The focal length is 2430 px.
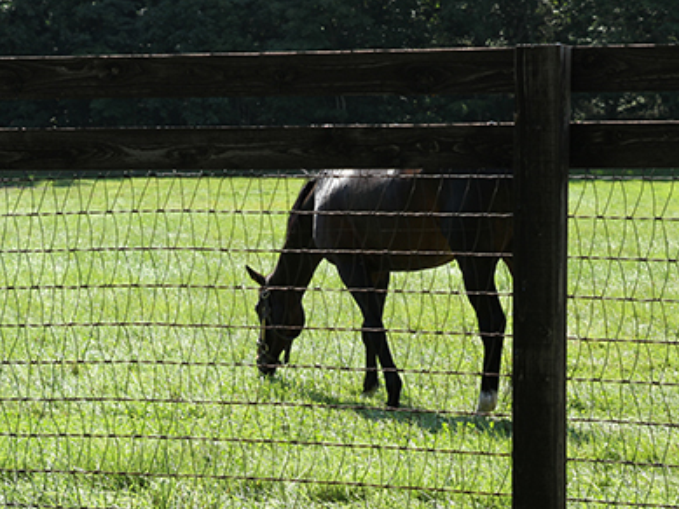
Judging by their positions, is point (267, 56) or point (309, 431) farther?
point (309, 431)

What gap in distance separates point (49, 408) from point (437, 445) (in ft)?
9.72

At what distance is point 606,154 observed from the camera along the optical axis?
25.7 ft

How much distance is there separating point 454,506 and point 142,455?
78.9 inches

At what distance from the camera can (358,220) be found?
1822cm

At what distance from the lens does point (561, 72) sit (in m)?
7.63

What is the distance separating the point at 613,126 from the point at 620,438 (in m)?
6.97

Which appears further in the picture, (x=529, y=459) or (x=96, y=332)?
(x=96, y=332)

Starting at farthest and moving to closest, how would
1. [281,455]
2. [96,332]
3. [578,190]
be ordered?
[578,190], [96,332], [281,455]

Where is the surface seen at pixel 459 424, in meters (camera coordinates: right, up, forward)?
(0.72, -1.02, 14.60)

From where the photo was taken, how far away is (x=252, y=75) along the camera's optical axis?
27.3 ft

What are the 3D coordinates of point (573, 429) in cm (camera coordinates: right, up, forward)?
(146, -110, 1521)

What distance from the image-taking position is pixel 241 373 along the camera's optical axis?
60.5 ft

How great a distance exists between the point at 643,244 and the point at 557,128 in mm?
27932

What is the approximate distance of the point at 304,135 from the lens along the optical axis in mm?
8288

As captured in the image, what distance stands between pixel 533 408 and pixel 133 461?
5.72 m

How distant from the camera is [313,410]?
16034mm

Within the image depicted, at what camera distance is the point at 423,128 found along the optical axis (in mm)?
8079

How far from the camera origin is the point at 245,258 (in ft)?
101

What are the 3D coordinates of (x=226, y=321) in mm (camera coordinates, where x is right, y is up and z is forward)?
(-1065, -631, 22755)

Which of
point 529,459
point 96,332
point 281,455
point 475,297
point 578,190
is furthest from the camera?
point 578,190

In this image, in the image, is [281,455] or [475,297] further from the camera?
[475,297]

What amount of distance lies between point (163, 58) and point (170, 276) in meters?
20.3
